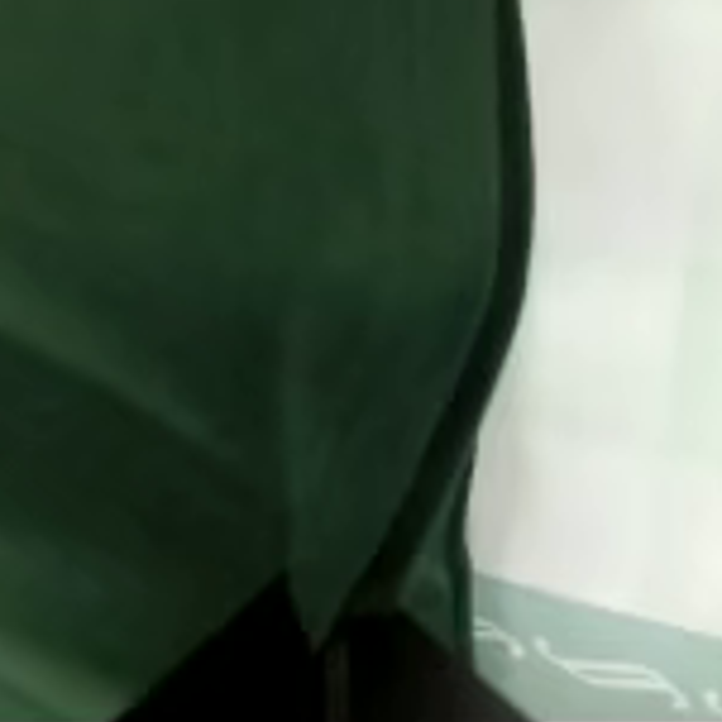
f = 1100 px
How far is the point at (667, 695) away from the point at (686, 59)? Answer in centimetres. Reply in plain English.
The 3D distance between the point at (667, 695) and the point at (686, 59) comes to 14.4 centimetres.

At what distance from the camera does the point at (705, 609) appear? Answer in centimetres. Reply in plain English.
Seen from the camera, the point at (705, 609) lies at a depth of 23.5 centimetres.

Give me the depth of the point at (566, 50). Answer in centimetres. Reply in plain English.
The point at (566, 50) has a depth from the camera of 18.5 centimetres.

